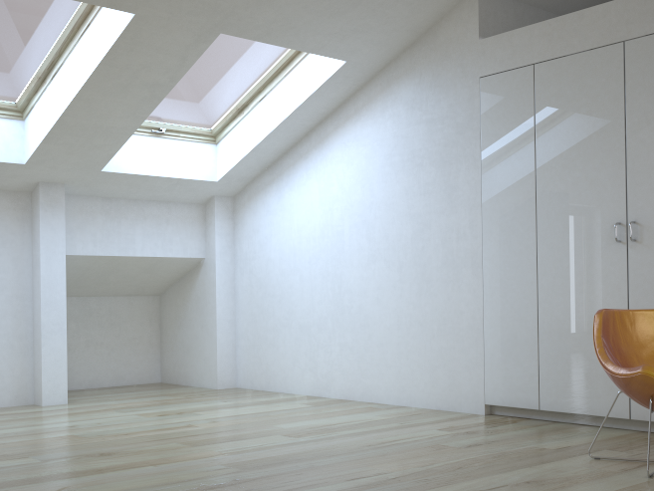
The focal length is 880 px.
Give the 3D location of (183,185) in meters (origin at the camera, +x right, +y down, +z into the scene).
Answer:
(-1.21, -0.50, 7.61)

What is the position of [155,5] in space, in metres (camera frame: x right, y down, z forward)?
(-1.00, -1.40, 5.33)

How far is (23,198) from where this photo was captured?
7032 mm

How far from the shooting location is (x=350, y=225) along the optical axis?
6.85 m

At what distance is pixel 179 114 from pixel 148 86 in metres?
1.18

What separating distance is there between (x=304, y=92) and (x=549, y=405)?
9.85 feet

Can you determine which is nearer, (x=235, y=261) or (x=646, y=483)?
(x=646, y=483)

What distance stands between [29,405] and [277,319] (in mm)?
2064

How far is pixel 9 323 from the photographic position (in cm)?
690

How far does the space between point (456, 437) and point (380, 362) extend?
5.64ft

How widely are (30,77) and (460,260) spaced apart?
3248 mm

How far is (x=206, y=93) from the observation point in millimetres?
7085

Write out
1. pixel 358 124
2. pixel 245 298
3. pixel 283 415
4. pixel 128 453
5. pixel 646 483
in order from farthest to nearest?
pixel 245 298 > pixel 358 124 > pixel 283 415 > pixel 128 453 > pixel 646 483

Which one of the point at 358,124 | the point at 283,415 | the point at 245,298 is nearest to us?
the point at 283,415

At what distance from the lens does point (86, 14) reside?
583 cm

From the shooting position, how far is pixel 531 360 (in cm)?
549

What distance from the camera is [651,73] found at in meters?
4.92

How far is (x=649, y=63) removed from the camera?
16.2ft

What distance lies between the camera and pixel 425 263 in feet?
20.4

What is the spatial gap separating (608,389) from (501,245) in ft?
3.90

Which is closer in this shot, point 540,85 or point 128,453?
point 128,453

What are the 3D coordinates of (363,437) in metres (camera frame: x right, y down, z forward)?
(0.21, 1.09, 4.95)

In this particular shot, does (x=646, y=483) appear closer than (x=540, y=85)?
Yes
